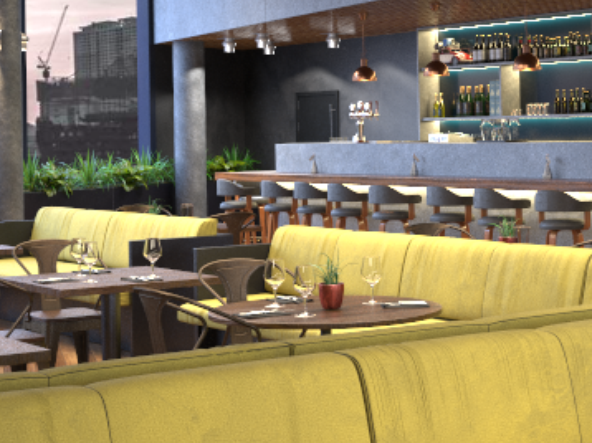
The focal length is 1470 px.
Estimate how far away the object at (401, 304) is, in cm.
635.6
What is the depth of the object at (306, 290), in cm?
609.5
